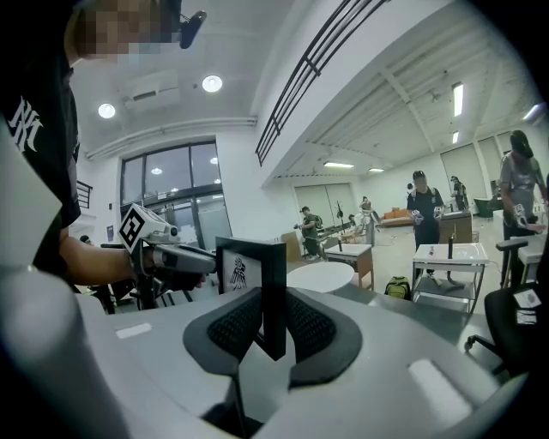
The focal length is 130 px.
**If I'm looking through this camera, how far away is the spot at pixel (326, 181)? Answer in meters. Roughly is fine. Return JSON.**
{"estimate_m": 5.33}

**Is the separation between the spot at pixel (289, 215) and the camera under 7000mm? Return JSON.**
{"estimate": true}

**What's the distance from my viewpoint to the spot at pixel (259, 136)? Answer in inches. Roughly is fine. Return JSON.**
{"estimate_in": 157}

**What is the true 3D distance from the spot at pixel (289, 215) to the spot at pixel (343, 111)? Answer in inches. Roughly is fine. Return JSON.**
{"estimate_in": 133}

